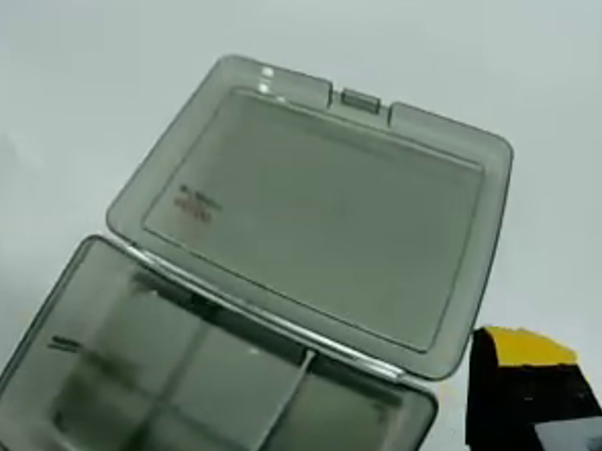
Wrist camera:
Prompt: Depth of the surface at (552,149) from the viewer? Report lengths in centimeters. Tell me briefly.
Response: The surface at (552,149) sits 22.1 cm from the camera.

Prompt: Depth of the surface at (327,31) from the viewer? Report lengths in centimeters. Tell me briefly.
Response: The surface at (327,31) sits 26.3 cm from the camera.

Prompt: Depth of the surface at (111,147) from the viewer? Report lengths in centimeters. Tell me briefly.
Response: The surface at (111,147) sits 24.3 cm from the camera.

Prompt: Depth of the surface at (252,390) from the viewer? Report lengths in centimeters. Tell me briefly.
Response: The surface at (252,390) sits 19.0 cm from the camera.

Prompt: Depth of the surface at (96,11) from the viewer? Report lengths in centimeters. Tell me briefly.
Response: The surface at (96,11) sits 29.4 cm from the camera.

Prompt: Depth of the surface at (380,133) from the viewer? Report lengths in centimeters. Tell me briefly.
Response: The surface at (380,133) sits 20.8 cm from the camera.

